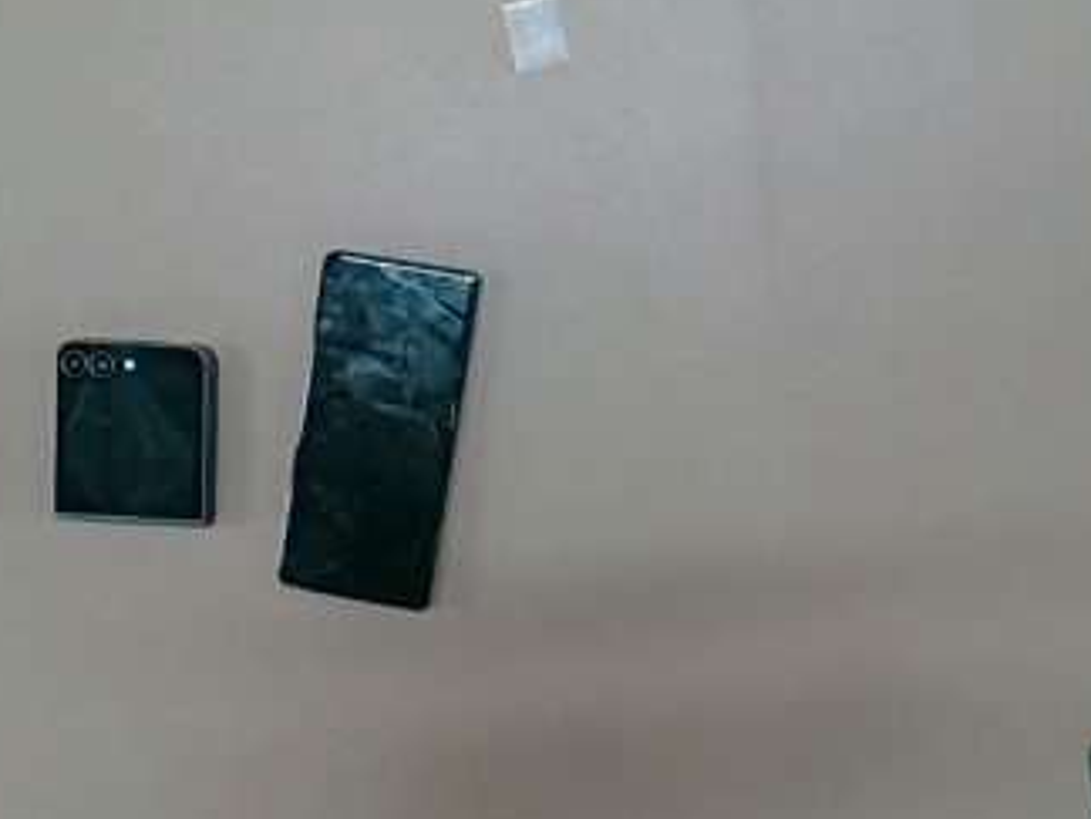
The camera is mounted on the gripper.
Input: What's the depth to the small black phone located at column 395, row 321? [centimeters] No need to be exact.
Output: 59 centimeters
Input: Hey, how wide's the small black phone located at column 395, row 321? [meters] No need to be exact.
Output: 0.07 meters
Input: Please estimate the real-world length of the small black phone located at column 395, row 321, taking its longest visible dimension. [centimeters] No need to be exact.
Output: 16 centimeters
